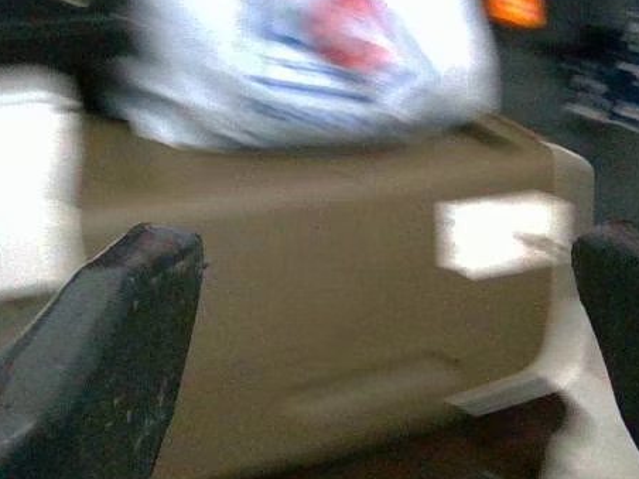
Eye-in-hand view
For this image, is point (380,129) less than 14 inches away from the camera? no
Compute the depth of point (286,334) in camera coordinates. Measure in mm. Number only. 409
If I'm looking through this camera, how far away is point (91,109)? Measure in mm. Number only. 498
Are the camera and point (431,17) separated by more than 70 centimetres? no
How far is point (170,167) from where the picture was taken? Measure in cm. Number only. 43.0
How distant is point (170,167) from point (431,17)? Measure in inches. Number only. 9.9
